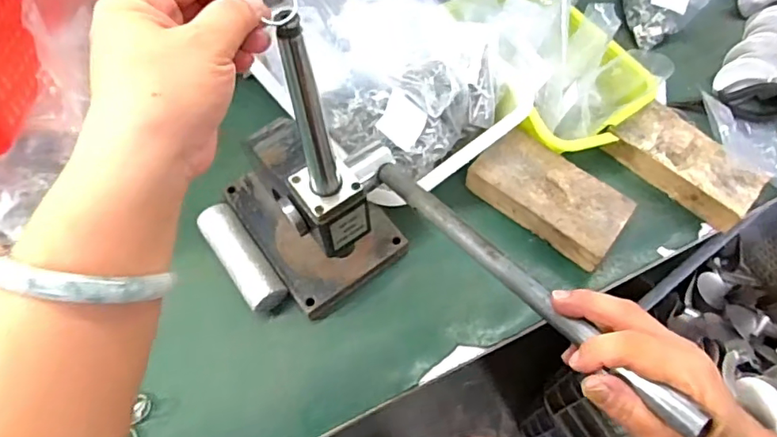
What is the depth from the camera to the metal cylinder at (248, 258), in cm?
58.2
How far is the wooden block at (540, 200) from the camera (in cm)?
64.2
